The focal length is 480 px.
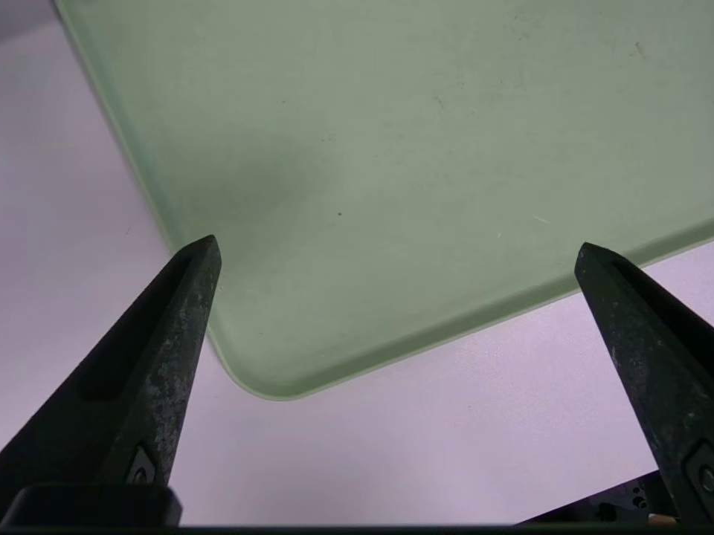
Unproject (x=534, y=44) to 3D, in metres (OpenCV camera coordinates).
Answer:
(0.094, -0.118, 0.252)

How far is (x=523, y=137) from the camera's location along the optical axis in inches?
10.24

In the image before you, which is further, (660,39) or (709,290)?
(709,290)

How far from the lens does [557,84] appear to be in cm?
25.6

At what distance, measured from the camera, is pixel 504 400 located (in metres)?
0.289

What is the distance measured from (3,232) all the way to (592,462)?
36.9 centimetres

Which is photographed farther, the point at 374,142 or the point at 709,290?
the point at 709,290

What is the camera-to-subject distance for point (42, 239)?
25.5 centimetres

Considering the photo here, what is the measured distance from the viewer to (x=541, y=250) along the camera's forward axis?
27.2 centimetres

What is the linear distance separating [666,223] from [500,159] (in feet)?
0.349

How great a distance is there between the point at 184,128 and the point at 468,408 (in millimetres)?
225

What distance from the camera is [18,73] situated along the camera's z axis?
0.240 metres

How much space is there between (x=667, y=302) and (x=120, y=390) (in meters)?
0.102

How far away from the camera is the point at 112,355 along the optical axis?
0.082 m

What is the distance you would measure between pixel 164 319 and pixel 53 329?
0.724ft

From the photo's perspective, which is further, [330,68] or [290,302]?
[290,302]

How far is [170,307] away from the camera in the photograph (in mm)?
93

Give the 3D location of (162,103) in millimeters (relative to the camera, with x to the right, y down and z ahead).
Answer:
(-100, -84, 246)

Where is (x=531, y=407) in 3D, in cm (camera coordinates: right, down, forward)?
(10.7, 8.6, 29.1)

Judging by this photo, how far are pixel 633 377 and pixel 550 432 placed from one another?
0.729 feet

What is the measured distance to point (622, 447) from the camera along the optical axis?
0.300 meters
